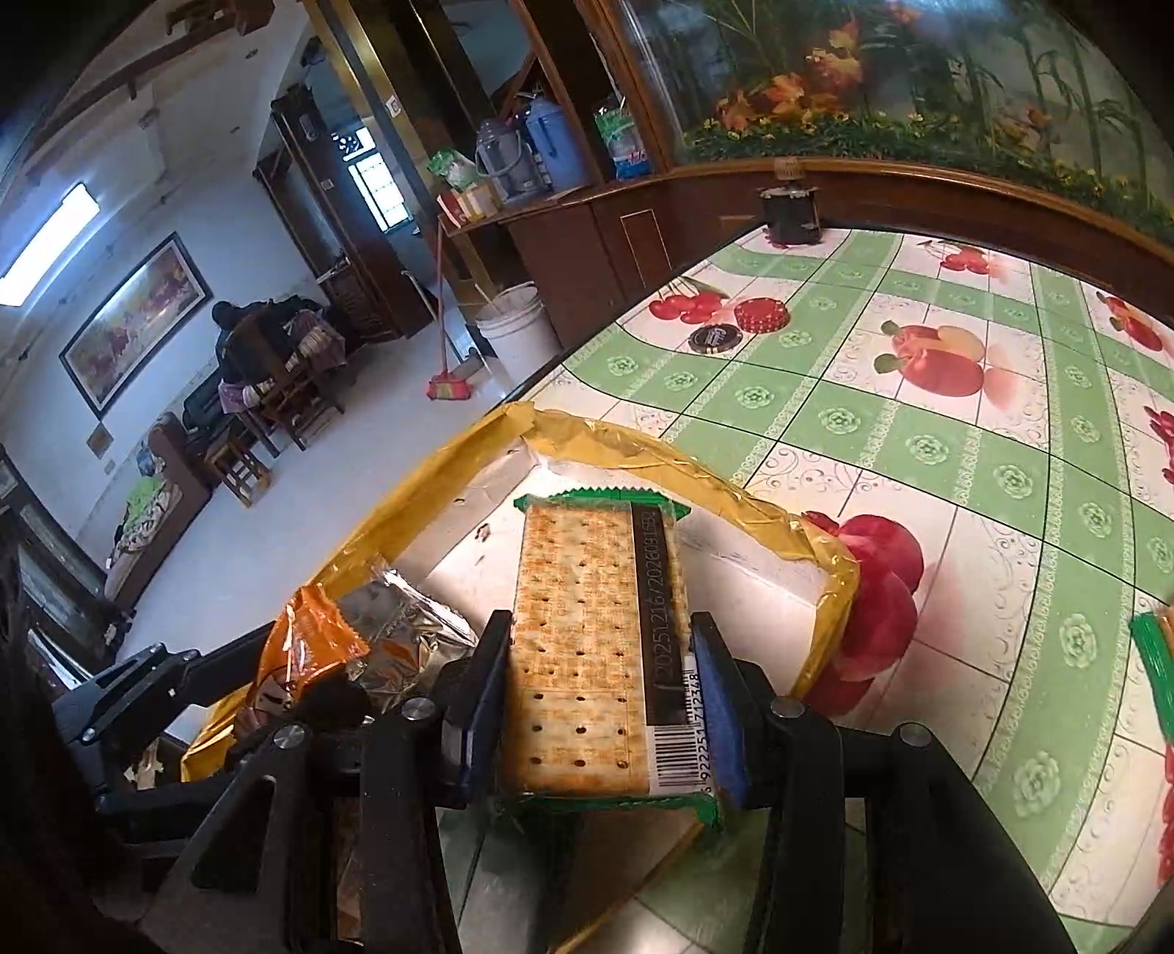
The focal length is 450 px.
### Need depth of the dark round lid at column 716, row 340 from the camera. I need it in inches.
11.2 in

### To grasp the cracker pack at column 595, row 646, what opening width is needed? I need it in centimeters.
4.2 cm

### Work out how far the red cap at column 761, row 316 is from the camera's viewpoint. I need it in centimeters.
27.8 cm

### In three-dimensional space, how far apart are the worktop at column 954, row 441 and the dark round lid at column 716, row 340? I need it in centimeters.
17.0 cm

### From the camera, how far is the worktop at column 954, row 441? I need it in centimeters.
16.9 cm

